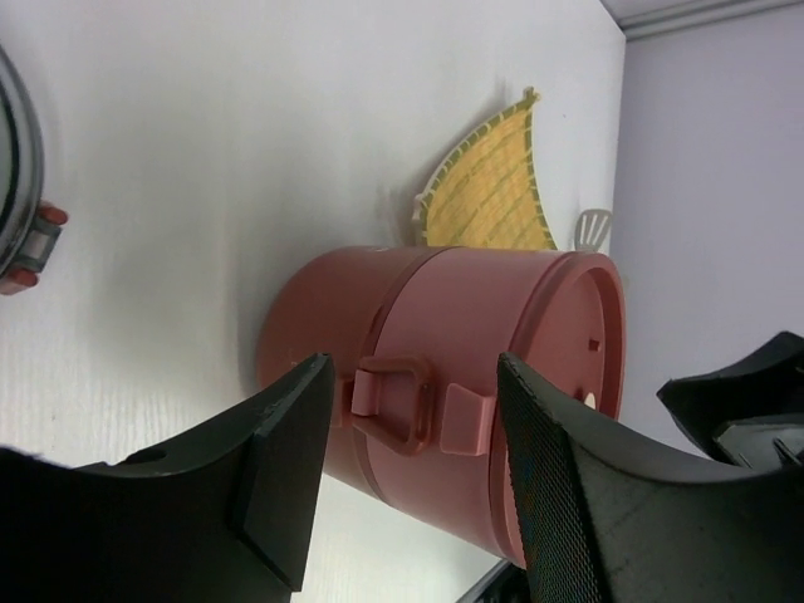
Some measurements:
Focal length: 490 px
Operator: In which direction and by how much should the end effector translate sideways to align with the lid at <570, 332>? No need to be exact.
Robot: Right by 73 millimeters.
Operator: If the end effector travels 30 millimeters straight along where it's pointed, does it stop short of the lid at <570, 332>? Answer yes or no.
Robot: Yes.
